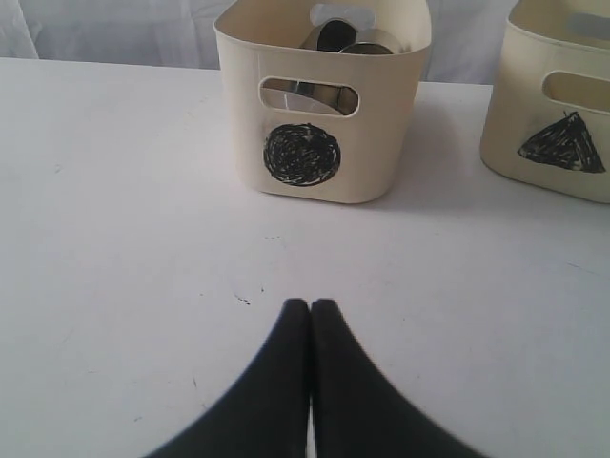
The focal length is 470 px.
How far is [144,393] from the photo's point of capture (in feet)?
0.894

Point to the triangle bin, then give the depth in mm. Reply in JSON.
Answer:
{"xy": [561, 115], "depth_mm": 405}

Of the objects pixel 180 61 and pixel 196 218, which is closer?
pixel 196 218

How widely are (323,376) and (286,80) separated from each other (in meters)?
0.332

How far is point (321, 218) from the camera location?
41.7cm

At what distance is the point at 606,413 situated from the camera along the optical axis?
274 mm

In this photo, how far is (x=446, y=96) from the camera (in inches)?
26.18

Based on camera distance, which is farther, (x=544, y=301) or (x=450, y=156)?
(x=450, y=156)

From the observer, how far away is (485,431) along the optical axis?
0.262 metres

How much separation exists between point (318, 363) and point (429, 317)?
0.259 m

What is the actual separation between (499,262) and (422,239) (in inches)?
2.44

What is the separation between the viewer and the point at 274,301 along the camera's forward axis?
33.4cm

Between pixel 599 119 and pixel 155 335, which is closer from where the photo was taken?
pixel 155 335

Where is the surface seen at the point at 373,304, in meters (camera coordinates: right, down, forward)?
(0.050, 0.069, 0.335)

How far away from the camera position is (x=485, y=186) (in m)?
0.473

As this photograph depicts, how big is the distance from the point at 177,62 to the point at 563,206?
1.997 ft

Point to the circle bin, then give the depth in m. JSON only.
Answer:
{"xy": [382, 144], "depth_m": 0.394}

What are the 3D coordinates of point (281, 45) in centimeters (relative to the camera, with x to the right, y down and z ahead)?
(-2.5, -18.9, 54.8)

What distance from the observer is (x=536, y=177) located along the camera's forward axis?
0.459 metres
